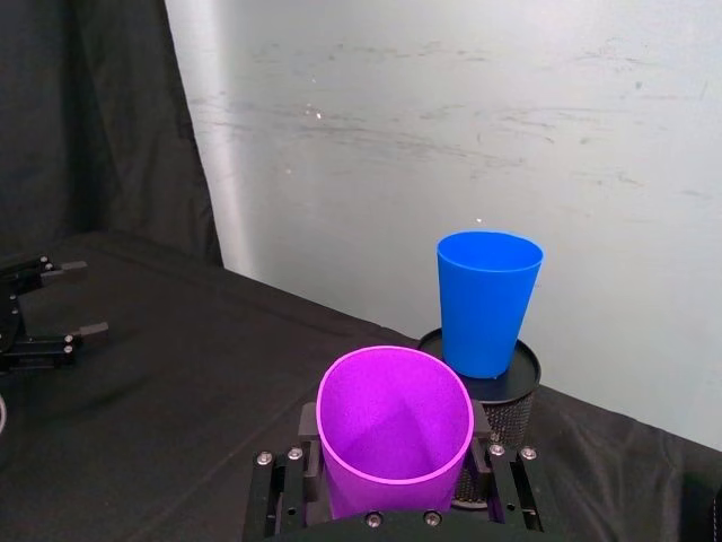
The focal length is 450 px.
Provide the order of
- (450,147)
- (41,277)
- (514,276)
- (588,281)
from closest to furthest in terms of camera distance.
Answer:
1. (514,276)
2. (41,277)
3. (588,281)
4. (450,147)

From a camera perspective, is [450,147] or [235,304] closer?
[235,304]

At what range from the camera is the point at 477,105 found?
65.7 cm

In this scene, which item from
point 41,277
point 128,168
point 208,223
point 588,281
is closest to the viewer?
point 41,277

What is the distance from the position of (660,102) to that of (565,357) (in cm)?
40.0

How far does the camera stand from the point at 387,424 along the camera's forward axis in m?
0.172

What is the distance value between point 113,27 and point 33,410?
685mm

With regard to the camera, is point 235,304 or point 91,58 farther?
point 91,58

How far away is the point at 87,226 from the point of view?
82.9cm

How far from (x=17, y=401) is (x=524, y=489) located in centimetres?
46.5

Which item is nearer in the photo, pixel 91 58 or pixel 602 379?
pixel 602 379

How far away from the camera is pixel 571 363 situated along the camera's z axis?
0.731 m

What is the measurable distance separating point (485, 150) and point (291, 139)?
0.397m

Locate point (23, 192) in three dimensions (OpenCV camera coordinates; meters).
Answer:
(-0.555, -0.131, 0.725)

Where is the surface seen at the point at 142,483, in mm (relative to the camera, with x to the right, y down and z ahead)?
(-163, 159, 330)

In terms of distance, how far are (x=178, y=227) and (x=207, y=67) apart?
343 millimetres

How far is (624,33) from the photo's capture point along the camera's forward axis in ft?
1.733

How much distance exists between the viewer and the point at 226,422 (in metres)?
0.387

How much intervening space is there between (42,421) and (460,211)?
0.613 m

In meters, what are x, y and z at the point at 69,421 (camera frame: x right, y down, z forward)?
(-0.256, 0.132, 0.387)

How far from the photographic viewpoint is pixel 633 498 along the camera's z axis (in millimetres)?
314

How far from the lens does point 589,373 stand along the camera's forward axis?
720mm

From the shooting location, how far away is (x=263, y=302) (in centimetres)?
57.1
